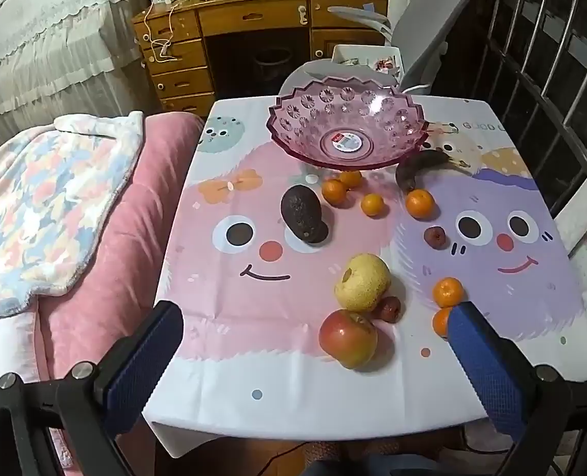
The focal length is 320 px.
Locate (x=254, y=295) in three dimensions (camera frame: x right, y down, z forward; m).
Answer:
(-0.053, 0.078, 0.424)

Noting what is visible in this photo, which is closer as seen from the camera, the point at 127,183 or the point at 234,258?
the point at 234,258

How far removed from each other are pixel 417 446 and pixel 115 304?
93.9cm

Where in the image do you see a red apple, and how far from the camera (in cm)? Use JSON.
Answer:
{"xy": [348, 338], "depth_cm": 32.3}

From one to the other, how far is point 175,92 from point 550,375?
175.8 centimetres

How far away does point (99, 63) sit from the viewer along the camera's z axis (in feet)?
3.832

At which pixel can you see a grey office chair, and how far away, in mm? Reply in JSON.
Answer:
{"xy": [437, 6], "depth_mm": 610}

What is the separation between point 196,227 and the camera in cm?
49.3

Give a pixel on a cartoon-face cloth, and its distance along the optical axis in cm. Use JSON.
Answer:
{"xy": [508, 278], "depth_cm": 39.2}

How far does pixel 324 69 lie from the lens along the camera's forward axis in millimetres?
685

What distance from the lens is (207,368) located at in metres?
0.375

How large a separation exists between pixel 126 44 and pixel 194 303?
150.5 centimetres

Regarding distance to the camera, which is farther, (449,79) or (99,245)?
(449,79)

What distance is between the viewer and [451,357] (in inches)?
13.72

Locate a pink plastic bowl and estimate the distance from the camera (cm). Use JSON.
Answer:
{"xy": [347, 124], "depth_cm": 59.0}

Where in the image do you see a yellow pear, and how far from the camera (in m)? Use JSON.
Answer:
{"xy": [362, 281], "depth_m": 0.351}

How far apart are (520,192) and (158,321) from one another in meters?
0.606

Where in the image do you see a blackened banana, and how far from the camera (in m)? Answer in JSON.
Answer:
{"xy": [420, 164], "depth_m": 0.493}

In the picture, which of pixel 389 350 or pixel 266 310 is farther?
pixel 266 310

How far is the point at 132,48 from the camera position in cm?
125.8

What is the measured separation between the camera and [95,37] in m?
1.052

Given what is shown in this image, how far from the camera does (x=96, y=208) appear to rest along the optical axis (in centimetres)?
69.5

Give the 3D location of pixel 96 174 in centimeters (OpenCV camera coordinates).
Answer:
(-57.0, -17.1, 76.7)
